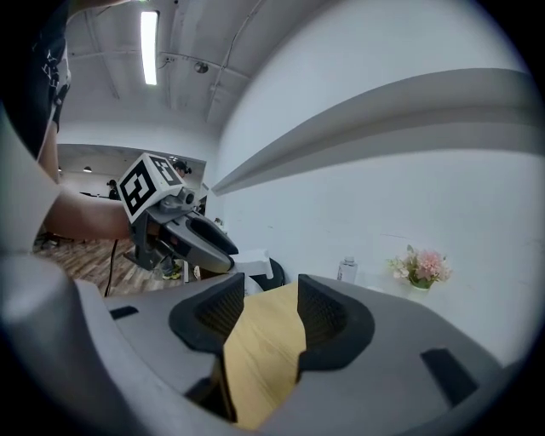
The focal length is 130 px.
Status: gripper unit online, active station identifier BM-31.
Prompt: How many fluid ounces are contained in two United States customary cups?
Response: Two United States customary cups contain 16 fluid ounces.

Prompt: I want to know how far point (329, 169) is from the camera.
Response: About 54.8 cm.

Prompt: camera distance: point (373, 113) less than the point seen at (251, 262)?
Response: No

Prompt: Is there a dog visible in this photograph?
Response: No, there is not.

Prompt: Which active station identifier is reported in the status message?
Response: The active station identifier reported is BM-31.

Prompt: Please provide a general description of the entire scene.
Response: The photograph is a wide-angle view from a gripper with dark jaws above a yellowish surface, inside a room with white walls. On the left, a person's arm is beside another grey gripper device bearing a black-and-white patterned marker. Pink flowers and a clear bottle appear on the right, and a bright ceiling light is visible above.

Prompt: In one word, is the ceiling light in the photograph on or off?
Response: On.

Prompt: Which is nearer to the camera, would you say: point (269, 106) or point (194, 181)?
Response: Point (269, 106) is closer to the camera.

